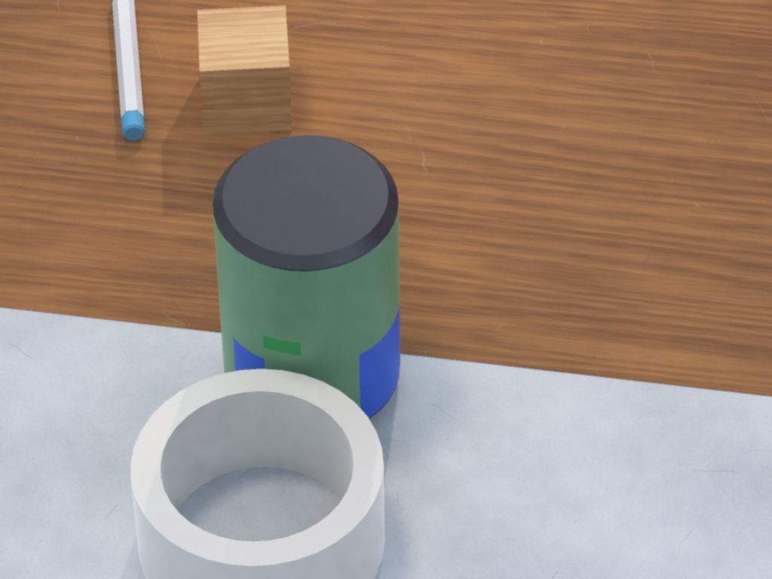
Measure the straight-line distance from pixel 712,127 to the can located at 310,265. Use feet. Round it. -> Close to 1 foot.
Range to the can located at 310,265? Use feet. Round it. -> 4 feet from the camera.
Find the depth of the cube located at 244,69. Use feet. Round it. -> Somewhere near 5 feet.
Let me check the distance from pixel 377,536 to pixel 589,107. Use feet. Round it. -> About 1 foot, straight-line.
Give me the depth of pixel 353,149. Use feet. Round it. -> 4 feet or so.
